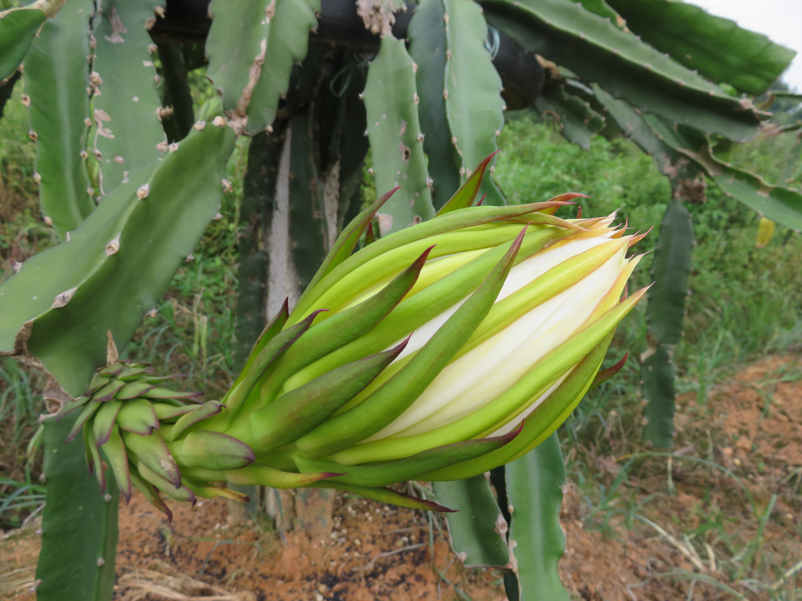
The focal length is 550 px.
will need to grip the green cactus segment seen at (667,321), how wide is it
(Unit: mm)

46

Of the green sepal seen at (408,238) and the green cactus segment seen at (667,321), which is a longer way from the camera?

green cactus segment

How big is the green cactus segment seen at (667,321) along its longest side (mm)?

329

